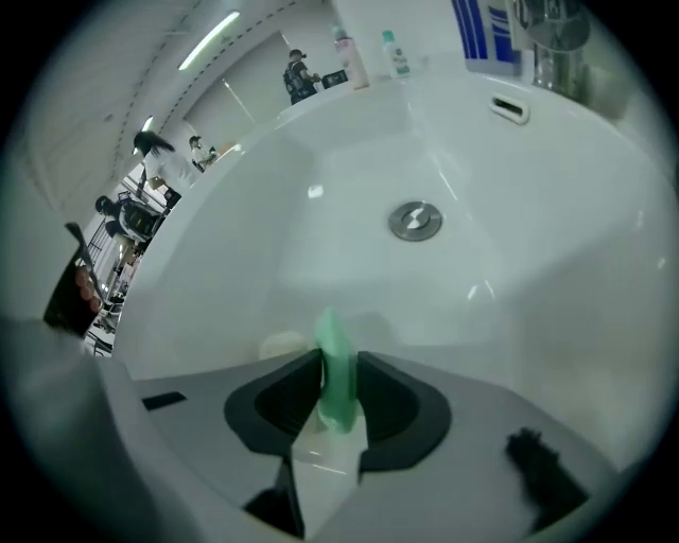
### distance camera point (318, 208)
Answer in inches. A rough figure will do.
10 in from the camera.

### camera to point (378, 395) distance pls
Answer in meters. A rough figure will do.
Close to 0.07 m.

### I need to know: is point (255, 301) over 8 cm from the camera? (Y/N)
Y.

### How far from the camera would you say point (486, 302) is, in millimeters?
I'd estimate 116 mm.

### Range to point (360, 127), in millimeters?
I'd say 279 mm.

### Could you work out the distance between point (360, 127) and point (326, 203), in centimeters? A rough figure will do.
approx 21 cm

